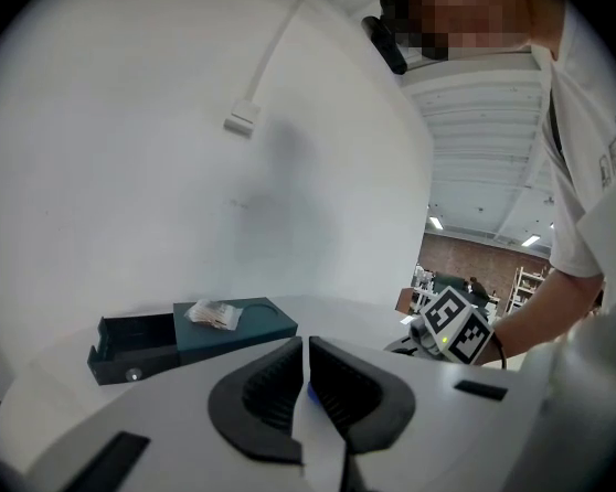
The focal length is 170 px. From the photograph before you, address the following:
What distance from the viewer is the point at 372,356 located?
0.074 metres

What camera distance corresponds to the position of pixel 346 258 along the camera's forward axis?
84.7 cm

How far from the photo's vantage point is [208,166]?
40.1 cm

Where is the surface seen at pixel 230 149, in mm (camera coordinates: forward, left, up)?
(428, 226, 288)

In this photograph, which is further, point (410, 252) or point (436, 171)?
point (436, 171)

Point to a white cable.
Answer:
(265, 63)

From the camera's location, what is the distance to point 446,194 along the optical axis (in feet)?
8.736

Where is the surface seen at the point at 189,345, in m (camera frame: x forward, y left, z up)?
(0.194, 0.180, -0.151)

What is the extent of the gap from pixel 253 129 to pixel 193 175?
21.6cm

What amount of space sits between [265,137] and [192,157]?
0.236 meters

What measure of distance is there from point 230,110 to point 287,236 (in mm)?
444

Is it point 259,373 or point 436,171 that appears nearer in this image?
point 259,373

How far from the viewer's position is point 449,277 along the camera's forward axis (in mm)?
3164

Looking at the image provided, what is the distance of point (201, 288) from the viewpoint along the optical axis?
0.442 meters

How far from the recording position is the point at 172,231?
1.228 feet

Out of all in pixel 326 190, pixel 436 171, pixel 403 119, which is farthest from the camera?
pixel 436 171

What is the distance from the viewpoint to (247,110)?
392 mm

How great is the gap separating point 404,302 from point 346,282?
1309 mm
